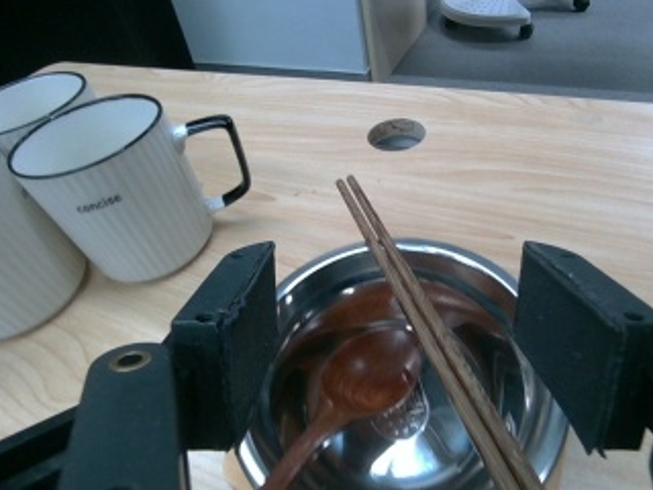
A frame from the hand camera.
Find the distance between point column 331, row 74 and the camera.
166.1 centimetres
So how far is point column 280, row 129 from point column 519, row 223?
23.6 centimetres
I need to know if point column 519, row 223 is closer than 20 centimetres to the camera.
no
